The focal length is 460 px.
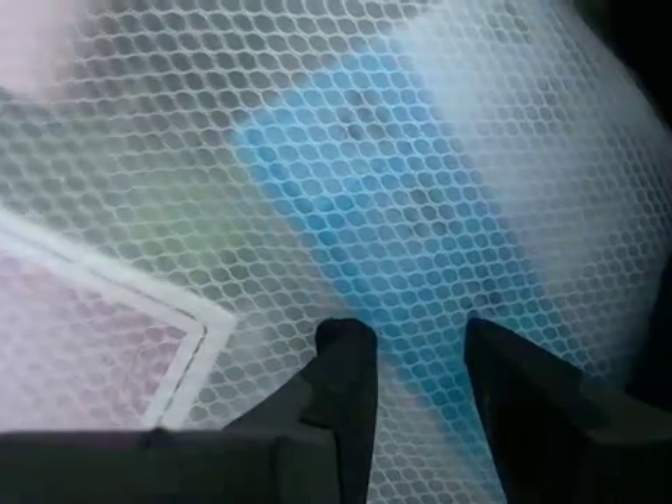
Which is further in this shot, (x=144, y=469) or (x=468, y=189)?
(x=468, y=189)

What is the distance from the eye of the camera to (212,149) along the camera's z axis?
0.391 feet

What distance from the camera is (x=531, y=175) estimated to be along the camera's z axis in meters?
0.13

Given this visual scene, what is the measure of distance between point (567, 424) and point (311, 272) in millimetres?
76

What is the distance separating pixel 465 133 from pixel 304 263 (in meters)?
0.06

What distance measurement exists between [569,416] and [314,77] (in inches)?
3.87

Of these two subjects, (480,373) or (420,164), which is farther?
(420,164)

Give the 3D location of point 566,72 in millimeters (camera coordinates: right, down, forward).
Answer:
(67, -52, 126)

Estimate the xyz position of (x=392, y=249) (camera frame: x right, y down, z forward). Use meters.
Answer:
(0.016, -0.001, 0.123)

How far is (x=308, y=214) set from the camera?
0.12 m

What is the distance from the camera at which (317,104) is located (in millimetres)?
120

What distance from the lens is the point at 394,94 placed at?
121 millimetres

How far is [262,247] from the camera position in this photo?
0.12 m

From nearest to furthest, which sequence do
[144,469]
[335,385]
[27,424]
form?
1. [144,469]
2. [335,385]
3. [27,424]

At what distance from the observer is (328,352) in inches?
3.27

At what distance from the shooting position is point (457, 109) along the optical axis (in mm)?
123

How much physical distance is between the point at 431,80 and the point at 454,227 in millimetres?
40
